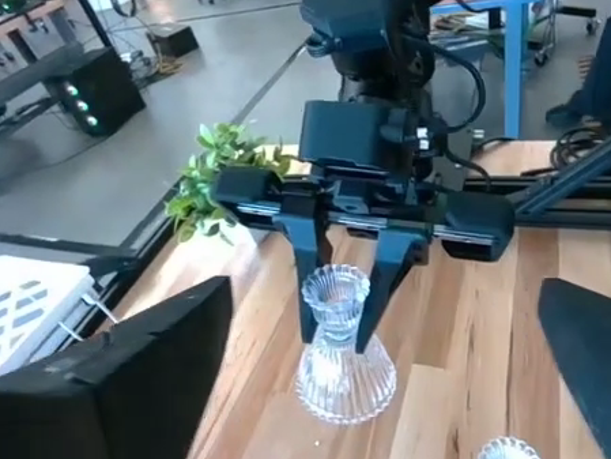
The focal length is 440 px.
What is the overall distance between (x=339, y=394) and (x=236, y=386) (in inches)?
8.86

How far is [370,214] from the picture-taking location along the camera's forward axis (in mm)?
275

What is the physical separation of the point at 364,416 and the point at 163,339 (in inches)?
9.57

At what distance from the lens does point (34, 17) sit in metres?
3.291

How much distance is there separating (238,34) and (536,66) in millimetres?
2947

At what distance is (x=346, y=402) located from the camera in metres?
0.280

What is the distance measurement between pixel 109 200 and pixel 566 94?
2592mm

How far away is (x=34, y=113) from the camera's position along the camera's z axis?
340.3cm

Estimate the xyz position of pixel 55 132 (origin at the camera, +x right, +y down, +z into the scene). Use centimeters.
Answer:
(-198.4, -77.2, 370.0)

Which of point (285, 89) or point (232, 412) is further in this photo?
point (285, 89)

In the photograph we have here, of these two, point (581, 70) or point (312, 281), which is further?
point (581, 70)

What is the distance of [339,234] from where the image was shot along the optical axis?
0.604 m

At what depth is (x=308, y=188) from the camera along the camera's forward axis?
0.296 m

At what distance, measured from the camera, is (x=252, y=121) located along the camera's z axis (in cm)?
294.3

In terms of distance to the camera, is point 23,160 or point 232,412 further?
point 23,160

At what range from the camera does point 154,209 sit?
2.491m

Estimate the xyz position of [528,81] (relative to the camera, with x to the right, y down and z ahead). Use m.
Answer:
(1.229, -0.818, 2.305)

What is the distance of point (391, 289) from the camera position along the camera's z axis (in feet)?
0.860

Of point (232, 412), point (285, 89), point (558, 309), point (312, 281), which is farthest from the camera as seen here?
point (285, 89)

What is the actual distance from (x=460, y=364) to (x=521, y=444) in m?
0.148

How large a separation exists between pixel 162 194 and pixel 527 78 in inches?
84.53

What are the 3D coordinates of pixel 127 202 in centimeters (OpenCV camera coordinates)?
(-101.4, -15.7, 263.6)

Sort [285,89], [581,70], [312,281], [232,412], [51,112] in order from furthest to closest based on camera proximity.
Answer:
1. [51,112]
2. [285,89]
3. [581,70]
4. [232,412]
5. [312,281]
